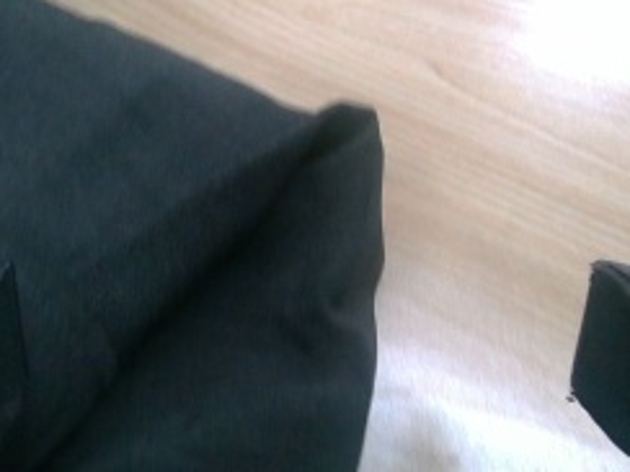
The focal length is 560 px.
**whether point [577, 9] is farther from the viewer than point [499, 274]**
yes

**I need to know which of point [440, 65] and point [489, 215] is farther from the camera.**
point [440, 65]

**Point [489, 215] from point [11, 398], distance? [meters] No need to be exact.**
~0.13 m

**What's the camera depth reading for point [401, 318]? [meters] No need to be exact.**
~0.15 m

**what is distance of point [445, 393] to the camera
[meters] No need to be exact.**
~0.14 m

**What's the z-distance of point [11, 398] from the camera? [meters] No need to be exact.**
~0.08 m

